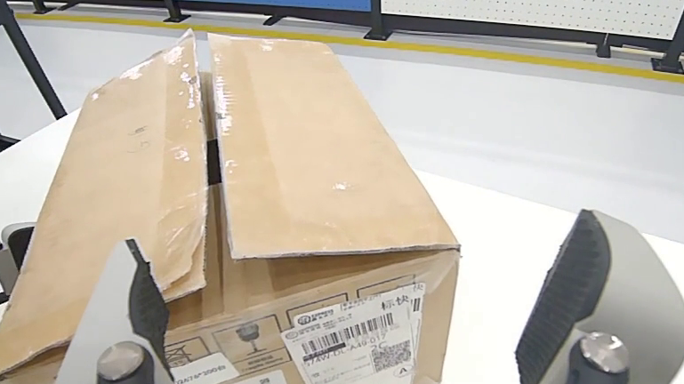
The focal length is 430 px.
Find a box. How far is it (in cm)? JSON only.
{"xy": [306, 276], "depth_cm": 22.2}
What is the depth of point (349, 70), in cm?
207.9
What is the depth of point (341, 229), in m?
0.226
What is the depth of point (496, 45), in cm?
221.7
